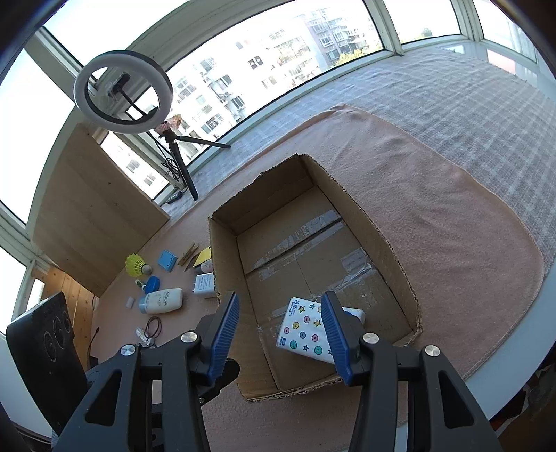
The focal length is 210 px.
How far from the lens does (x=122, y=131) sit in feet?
1.236

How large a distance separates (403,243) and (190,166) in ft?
2.082

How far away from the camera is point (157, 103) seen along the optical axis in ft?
1.222

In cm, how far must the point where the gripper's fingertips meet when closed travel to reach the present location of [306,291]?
11.9

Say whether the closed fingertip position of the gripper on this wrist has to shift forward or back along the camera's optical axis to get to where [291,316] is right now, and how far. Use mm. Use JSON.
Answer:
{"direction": "forward", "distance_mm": 71}

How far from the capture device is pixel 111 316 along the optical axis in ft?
1.634

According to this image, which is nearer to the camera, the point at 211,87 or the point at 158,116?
the point at 158,116

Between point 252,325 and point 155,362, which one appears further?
point 252,325

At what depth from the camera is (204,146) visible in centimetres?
60.2

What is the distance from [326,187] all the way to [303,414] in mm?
273

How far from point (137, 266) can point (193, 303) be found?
0.802 ft

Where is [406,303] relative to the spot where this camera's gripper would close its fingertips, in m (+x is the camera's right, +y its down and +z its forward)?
(0.108, 0.017, 0.025)

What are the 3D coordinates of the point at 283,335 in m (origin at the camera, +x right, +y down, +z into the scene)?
(0.004, 0.091, 0.195)

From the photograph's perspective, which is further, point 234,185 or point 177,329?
point 234,185

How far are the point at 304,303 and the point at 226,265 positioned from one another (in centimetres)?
12.2

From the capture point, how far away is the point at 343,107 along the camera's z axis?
390 millimetres

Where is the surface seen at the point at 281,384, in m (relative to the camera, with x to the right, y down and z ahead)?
(0.002, 0.157, 0.198)

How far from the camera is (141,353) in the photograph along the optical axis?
0.064 meters

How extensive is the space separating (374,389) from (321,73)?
2.517ft

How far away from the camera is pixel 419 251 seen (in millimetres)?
197

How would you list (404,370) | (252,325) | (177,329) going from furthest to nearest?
1. (177,329)
2. (252,325)
3. (404,370)

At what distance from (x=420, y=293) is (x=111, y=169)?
2.213ft

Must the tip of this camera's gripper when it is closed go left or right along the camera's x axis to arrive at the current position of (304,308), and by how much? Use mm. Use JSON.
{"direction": "right", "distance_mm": 24}

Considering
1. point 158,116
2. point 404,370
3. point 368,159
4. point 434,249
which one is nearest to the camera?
point 404,370

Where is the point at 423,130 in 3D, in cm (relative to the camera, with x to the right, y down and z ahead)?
(24.7, -18.9, 26.8)

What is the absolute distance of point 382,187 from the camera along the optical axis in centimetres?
25.9

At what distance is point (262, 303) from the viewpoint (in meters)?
0.262
